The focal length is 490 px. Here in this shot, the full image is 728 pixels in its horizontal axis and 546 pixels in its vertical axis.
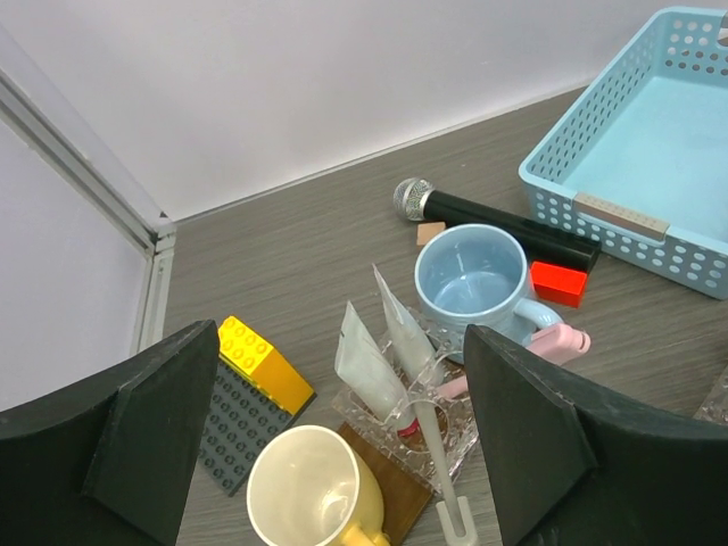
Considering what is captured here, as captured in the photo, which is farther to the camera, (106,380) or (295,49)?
(295,49)

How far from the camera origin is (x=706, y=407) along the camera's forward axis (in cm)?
35.3

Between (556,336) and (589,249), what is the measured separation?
229 millimetres

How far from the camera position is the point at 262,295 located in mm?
605

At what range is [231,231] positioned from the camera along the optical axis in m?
0.692

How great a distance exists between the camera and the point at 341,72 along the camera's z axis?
0.616 metres

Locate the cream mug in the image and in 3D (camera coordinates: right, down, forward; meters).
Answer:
(303, 501), at (-0.048, 0.180, 0.384)

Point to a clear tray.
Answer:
(365, 412)

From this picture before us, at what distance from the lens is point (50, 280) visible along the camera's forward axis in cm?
57.2

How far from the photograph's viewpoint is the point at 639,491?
62 mm

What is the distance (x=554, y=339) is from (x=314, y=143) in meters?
0.497

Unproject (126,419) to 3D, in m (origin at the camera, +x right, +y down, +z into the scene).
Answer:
(-0.043, 0.026, 0.087)

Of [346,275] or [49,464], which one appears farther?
[346,275]

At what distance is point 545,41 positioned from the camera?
621 millimetres

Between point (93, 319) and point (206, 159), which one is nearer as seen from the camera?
point (93, 319)

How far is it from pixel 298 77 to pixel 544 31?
12.21 inches

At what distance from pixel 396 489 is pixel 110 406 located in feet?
1.184

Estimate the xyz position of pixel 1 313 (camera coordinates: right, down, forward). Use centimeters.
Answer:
(-37.7, 4.2, 49.5)

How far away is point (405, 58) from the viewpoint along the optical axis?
61.4 cm
